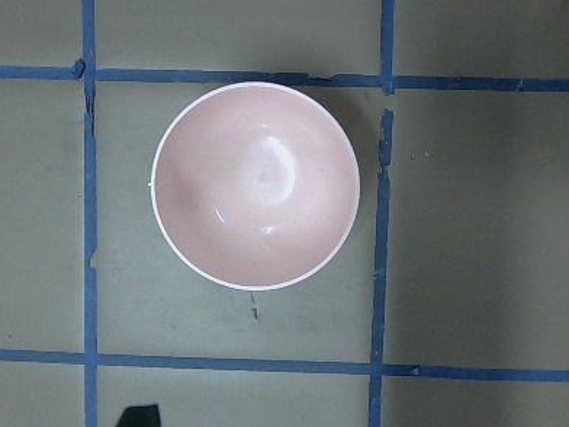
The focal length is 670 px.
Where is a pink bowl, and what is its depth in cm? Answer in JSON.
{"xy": [257, 186], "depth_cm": 53.8}
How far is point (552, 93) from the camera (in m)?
0.532
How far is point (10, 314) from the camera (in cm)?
56.5
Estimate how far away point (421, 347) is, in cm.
55.8
